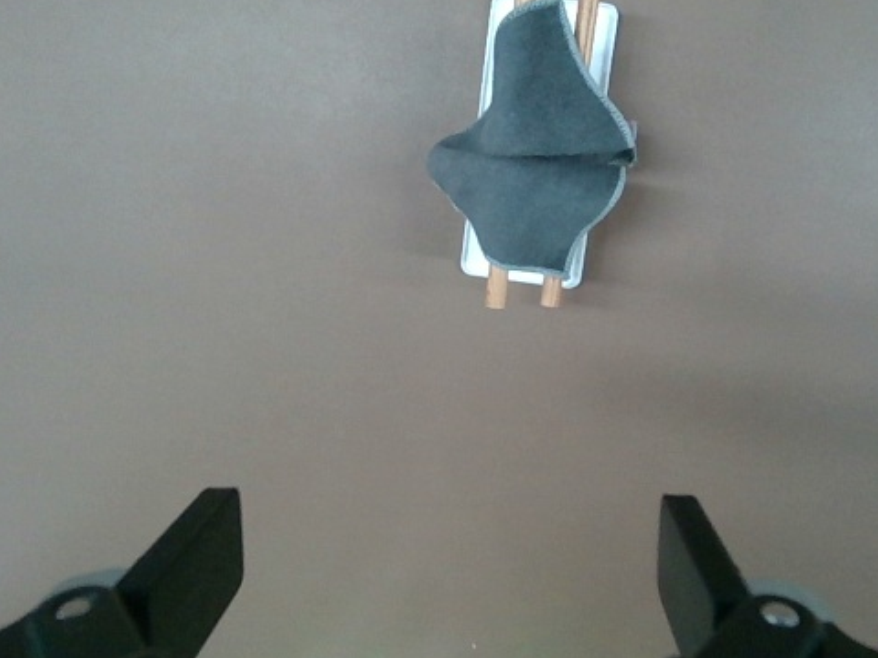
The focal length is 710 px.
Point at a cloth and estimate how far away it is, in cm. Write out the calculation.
Location: (535, 174)
Opposite edges: (483, 251), (584, 65)
Span in the image = sqrt((584 - 483)^2 + (251 - 65)^2) = 212 px
Actual span: about 14.5 cm
Distance from the camera = focal length * actual span / span in the image = 710 * 14.5 / 212 = 48.6 cm
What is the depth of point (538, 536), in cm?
66.6
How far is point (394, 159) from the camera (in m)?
0.63
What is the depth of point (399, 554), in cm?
68.0
